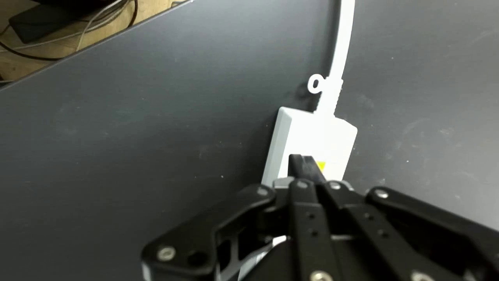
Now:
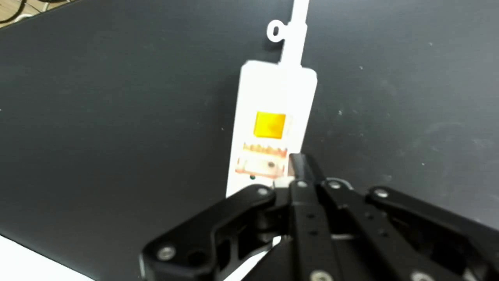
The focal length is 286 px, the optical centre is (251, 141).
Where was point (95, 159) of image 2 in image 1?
[79, 245]
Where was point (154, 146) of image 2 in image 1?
[150, 212]
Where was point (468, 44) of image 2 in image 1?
[422, 54]
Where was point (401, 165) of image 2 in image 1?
[391, 167]
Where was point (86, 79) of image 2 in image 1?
[56, 159]
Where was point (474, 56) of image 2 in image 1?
[429, 63]
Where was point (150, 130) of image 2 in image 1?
[143, 196]
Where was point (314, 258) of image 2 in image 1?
on the gripper
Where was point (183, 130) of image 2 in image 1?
[180, 188]
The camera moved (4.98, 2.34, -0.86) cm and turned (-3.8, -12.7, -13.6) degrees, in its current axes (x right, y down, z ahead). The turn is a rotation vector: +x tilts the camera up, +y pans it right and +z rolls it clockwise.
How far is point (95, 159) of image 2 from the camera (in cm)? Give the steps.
Match in image 1: (79, 245)
Lens distortion: small
Corrected for the turn = (79, 245) rotated by (3.8, 12.7, 13.6) degrees = (143, 184)
Parallax in x = 143 - 95 = 48 px
Pixels from centre = 143 - 251 = -108 px
Depth = (focal length × move right - pixels from centre × move ahead) / parallax = (286 × 4.98 - (-108) × (-0.86)) / 48 = (1424.28 - 92.88) / 48 = 1331.4 / 48 = 27.7 cm
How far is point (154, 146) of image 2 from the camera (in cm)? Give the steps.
Match in image 1: (150, 212)
Lens distortion: small
Corrected for the turn = (150, 212) rotated by (3.8, 12.7, 13.6) degrees = (207, 172)
Parallax in x = 207 - 154 = 53 px
Pixels from centre = 207 - 251 = -44 px
Depth = (focal length × move right - pixels from centre × move ahead) / parallax = (286 × 4.98 - (-44) × (-0.86)) / 53 = (1424.28 - 37.84) / 53 = 1386.44 / 53 = 26.2 cm
